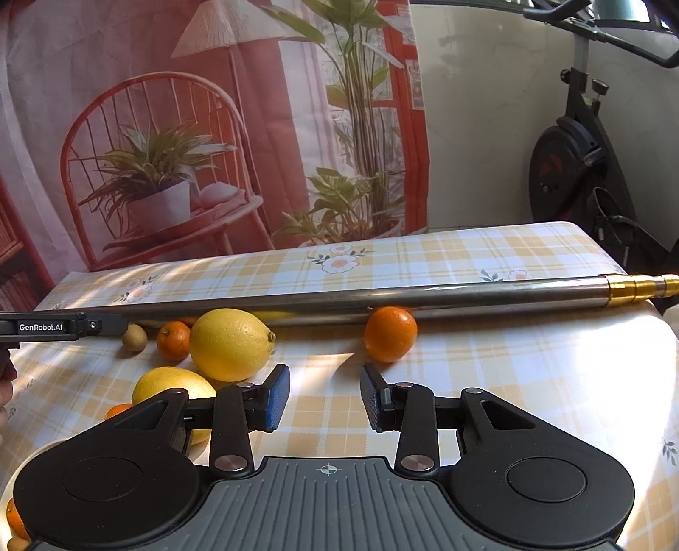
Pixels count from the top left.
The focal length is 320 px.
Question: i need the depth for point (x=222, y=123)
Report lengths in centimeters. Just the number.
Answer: 54.6

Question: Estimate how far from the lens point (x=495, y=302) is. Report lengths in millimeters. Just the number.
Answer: 218

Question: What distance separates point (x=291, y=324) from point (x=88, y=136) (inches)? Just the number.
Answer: 22.3

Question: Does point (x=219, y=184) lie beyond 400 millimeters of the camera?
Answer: Yes.

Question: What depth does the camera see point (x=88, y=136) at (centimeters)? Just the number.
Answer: 42.1

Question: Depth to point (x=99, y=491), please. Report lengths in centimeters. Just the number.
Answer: 4.0

